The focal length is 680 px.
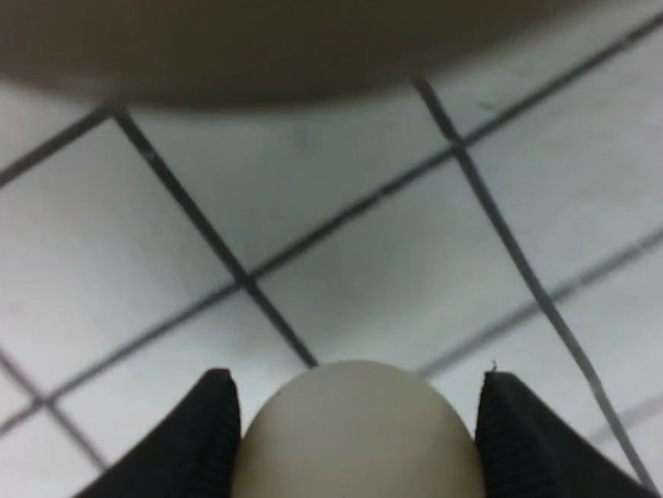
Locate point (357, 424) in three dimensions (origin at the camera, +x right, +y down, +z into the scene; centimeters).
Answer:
(0.4, 2.5, 9.6)

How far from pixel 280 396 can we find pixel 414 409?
0.81 inches

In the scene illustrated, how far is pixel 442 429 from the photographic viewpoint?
3.96 inches

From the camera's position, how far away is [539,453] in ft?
0.283

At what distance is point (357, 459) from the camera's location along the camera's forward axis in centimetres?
9.3

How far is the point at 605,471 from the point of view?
0.083 meters

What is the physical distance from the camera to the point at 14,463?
0.438ft

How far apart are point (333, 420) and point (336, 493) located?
1.0cm

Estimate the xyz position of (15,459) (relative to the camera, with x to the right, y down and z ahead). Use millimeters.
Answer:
(-61, 41, 133)

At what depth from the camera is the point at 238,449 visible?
0.106 m

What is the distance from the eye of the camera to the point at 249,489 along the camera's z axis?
0.324 ft

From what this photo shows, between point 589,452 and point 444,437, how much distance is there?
21 millimetres

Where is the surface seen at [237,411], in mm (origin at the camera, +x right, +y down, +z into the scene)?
(-15, 26, 108)

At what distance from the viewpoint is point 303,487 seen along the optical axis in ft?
0.305

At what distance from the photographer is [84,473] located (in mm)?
136
